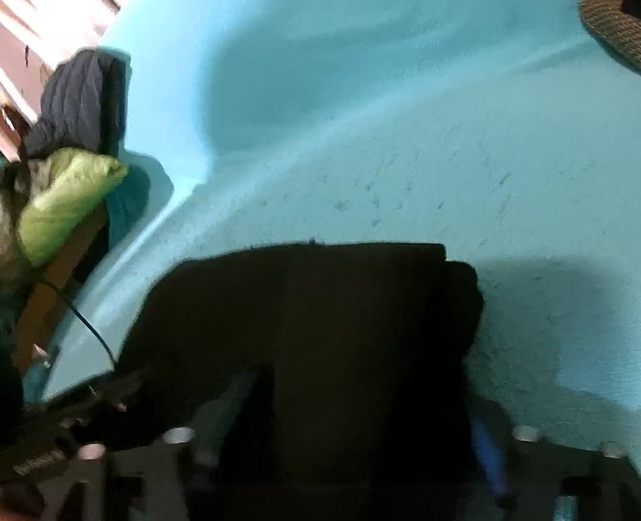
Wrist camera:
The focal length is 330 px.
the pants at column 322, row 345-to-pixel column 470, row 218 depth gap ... 7.1 cm.
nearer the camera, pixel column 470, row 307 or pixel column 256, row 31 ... Pixel column 470, row 307.
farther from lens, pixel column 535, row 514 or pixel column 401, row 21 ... Pixel column 401, row 21.
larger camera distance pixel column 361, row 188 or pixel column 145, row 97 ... Pixel column 145, row 97.
